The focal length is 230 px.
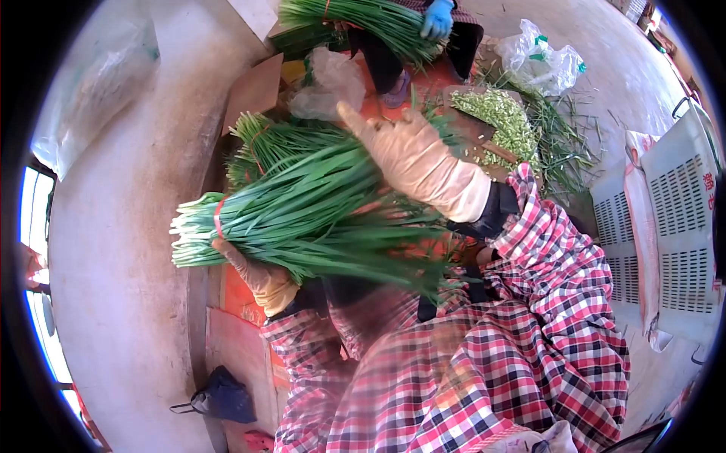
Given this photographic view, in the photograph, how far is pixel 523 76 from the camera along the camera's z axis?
0.785 metres

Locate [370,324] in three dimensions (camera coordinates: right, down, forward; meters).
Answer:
(-0.015, 0.198, 0.443)

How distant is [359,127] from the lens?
250mm

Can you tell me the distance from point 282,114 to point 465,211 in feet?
3.329

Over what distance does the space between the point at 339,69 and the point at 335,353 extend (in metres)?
1.038

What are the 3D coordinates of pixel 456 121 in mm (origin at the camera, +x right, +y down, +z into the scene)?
(269, -360, 705)

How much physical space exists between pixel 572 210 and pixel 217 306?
1.680m

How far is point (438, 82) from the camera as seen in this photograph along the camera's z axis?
2.959 feet

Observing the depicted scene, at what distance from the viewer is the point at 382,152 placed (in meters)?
0.240

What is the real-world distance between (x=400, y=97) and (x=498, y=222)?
862mm

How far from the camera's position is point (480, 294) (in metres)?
0.384

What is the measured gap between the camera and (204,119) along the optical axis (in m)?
0.841

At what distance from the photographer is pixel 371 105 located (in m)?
0.931

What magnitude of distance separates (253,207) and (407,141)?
190mm

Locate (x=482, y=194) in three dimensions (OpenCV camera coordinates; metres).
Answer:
(0.108, -0.034, 0.224)

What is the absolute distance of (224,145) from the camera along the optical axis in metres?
0.993

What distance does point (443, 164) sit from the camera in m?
0.235

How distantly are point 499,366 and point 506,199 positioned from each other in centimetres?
17.3
